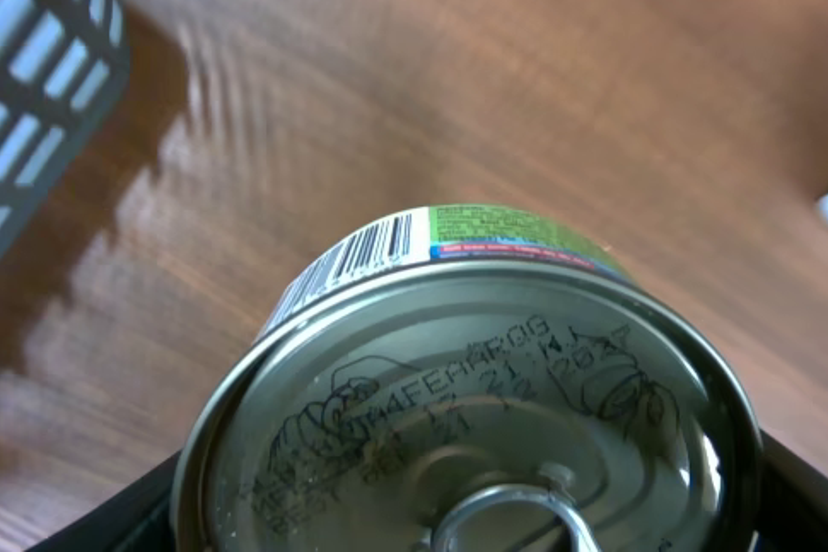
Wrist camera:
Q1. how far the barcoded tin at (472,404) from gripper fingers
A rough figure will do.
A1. 1 in.

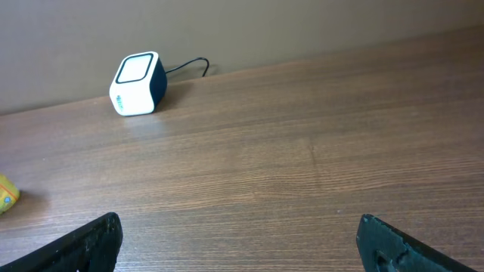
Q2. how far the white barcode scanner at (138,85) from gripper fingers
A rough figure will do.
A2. 17 in.

